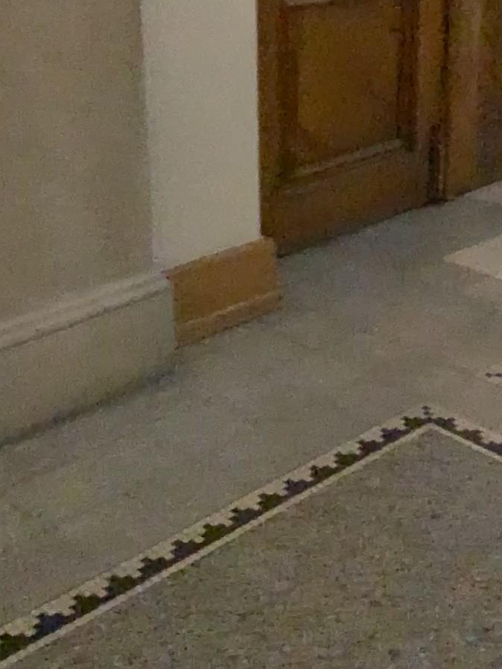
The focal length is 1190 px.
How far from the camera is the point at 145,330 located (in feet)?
10.4

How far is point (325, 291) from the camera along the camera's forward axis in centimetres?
372

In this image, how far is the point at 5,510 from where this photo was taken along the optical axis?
2.66m

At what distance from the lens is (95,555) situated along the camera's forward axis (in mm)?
2493

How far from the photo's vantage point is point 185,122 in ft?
10.6

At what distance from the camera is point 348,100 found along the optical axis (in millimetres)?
4023

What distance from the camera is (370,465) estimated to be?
2.75m

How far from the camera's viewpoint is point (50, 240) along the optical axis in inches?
114

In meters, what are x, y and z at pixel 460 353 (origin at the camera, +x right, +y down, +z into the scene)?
(0.58, 0.05, 3.31)

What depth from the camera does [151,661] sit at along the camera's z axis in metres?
2.21

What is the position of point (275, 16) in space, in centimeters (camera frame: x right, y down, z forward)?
(8, -100, 366)

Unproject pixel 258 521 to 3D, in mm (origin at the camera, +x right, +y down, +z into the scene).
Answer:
(17, 389, 2580)
